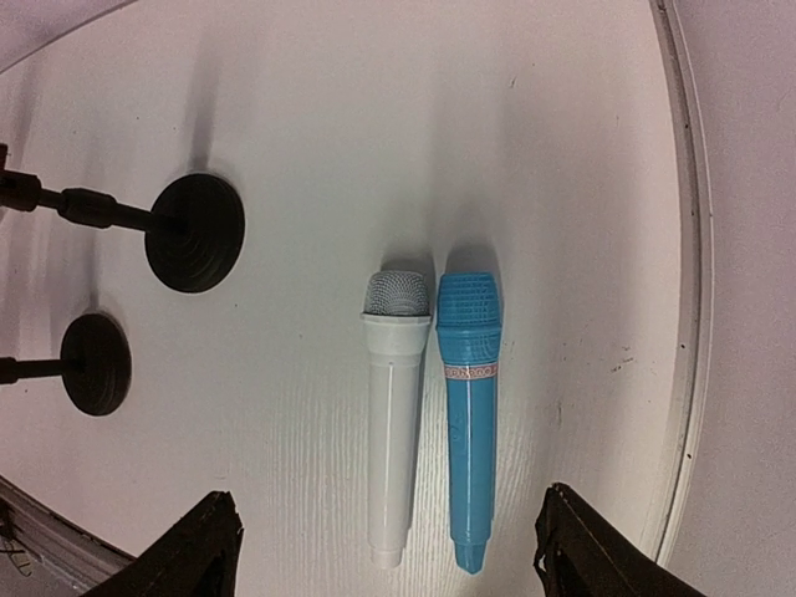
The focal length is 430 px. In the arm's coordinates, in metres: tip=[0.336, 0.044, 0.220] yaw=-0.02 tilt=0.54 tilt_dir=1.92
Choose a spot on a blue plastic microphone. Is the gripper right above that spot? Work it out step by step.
Blue plastic microphone: at (470, 412)
Going straight down, the gripper lands at: (447, 387)
Gap right in the image ≈ 0.015 m
Gap up in the image ≈ -0.018 m
Image right, in the arm's axes = (cos(yaw), sin(yaw)) = (cos(-0.02), sin(-0.02)) = (1.000, -0.020)
Image up, in the arm's axes = (-sin(yaw), cos(yaw)) = (0.020, 1.000)
Move = gap right × image right + gap up × image up = 0.015 × (1.000, -0.020) + (-0.018) × (0.020, 1.000) = (0.015, -0.018) m
Goal = tip + move = (0.336, 0.044) + (0.015, -0.018) = (0.351, 0.026) m
Length of the move = √(0.015² + (-0.018)²) = 0.023 m
Lined up (within 0.02 m)? 0.023 ≥ 0.02, so no
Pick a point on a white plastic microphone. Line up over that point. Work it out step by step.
White plastic microphone: at (396, 412)
Going straight down, the gripper lands at: (447, 387)
Gap right in the image ≈ -0.037 m
Gap up in the image ≈ -0.018 m
Image right, in the arm's axes = (cos(yaw), sin(yaw)) = (cos(-0.02), sin(-0.02)) = (1.000, -0.020)
Image up, in the arm's axes = (-sin(yaw), cos(yaw)) = (0.020, 1.000)
Move = gap right × image right + gap up × image up = -0.037 × (1.000, -0.020) + (-0.018) × (0.020, 1.000) = (-0.037, -0.017) m
Goal = tip + move = (0.336, 0.044) + (-0.037, -0.017) = (0.299, 0.027) m
Length of the move = √((-0.037)² + (-0.017)²) = 0.041 m
Lined up before moving (within 0.02 m)? 0.041 ≥ 0.02, so no
